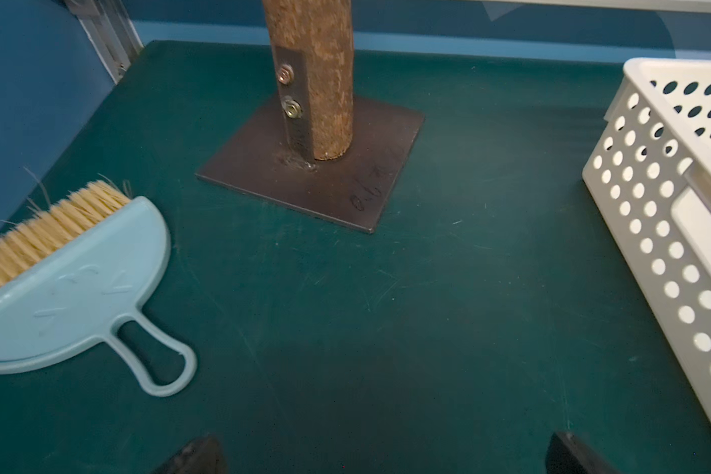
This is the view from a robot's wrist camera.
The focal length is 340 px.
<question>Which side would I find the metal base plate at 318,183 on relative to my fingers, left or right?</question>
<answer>left</answer>
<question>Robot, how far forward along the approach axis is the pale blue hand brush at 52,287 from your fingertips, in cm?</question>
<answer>9.5 cm</answer>
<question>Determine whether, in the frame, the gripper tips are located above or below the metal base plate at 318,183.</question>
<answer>below</answer>
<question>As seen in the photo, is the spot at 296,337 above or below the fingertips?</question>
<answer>above</answer>
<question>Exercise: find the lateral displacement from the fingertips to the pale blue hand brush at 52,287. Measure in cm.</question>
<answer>left by 18.4 cm</answer>
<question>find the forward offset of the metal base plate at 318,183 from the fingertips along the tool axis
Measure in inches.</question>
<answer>7.0 in</answer>
